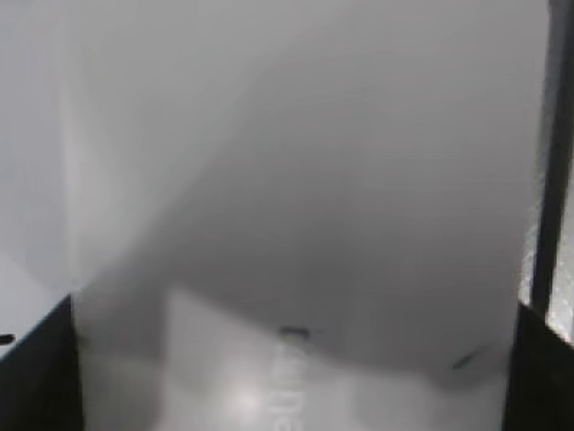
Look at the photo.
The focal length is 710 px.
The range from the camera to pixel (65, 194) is 131 mm.
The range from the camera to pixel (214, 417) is 102 mm.
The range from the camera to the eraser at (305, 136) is 90 mm.
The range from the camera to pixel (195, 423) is 102 mm.
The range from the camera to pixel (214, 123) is 89 mm.
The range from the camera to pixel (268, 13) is 86 mm.
